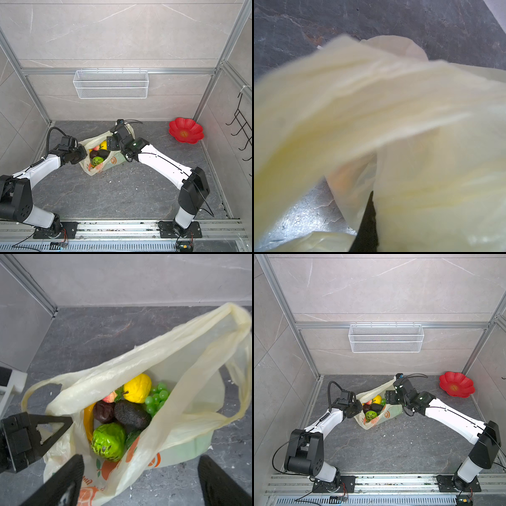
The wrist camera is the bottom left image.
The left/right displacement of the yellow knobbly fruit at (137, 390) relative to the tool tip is 7 mm to the left.
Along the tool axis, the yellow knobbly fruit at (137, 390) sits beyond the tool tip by 198 mm.
